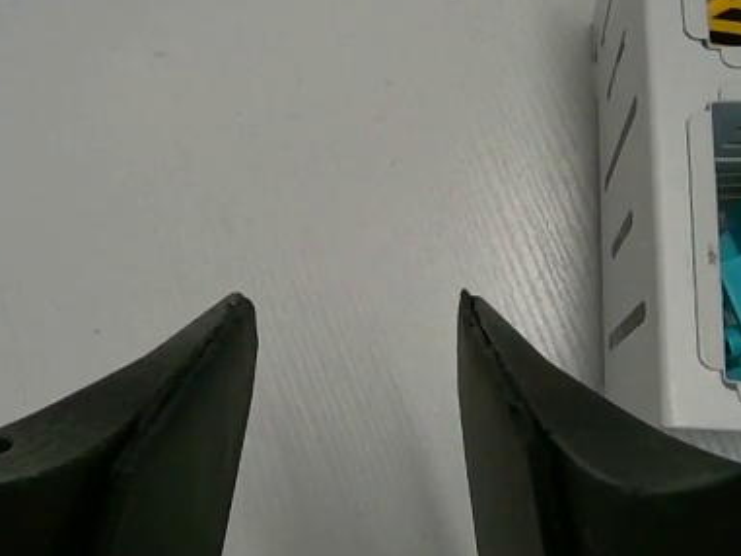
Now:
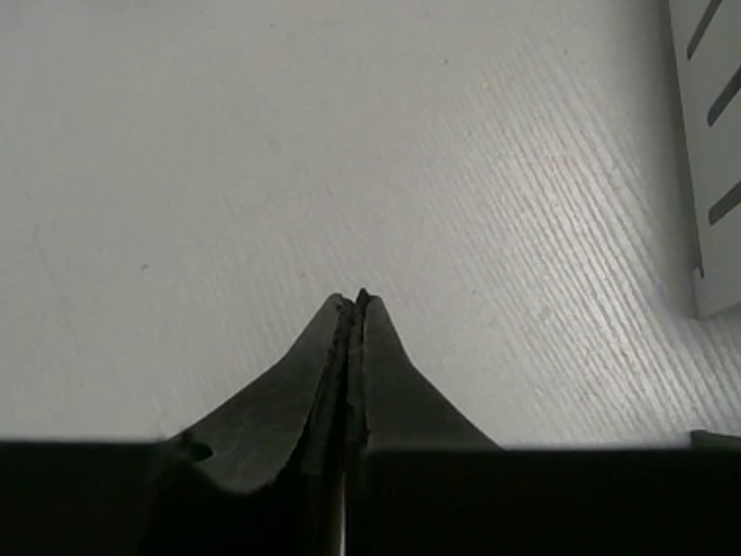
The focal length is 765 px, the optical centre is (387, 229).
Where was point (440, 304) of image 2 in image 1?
[363, 394]
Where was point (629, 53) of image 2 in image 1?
[563, 170]
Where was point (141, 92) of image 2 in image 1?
[112, 164]
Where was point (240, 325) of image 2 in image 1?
hidden
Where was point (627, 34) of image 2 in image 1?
[563, 151]
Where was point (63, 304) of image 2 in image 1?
[18, 358]
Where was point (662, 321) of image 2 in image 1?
hidden
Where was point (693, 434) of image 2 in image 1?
hidden
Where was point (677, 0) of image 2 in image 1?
[603, 131]
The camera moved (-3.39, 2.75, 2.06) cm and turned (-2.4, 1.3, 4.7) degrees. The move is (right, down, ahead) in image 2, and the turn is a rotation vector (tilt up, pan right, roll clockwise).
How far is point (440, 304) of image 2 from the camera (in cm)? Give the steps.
Match in image 1: (363, 394)
Lens distortion: small
Corrected for the turn = (363, 394) rotated by (2.4, -1.3, -4.7) degrees = (358, 363)
Disparity in x = 358 − 440 = -82 px
Pixels from centre = 358 − 387 = -29 px
Depth = (focal length × move right − pixels from centre × move ahead) / disparity = (765 × (-3.39) − (-29) × 2.06) / (-82) = (-2593.35 − (-59.74)) / (-82) = -2533.61 / (-82) = 30.9 cm
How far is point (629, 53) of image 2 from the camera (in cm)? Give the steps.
Match in image 1: (563, 170)
Lens distortion: small
Corrected for the turn = (563, 170) rotated by (2.4, -1.3, -4.7) degrees = (539, 125)
Disparity in x = 539 − 629 = -90 px
Pixels from centre = 539 − 387 = 152 px
Depth = (focal length × move right − pixels from centre × move ahead) / disparity = (765 × (-3.39) − 152 × 2.06) / (-90) = (-2593.35 − 313.12) / (-90) = -2906.47 / (-90) = 32.3 cm
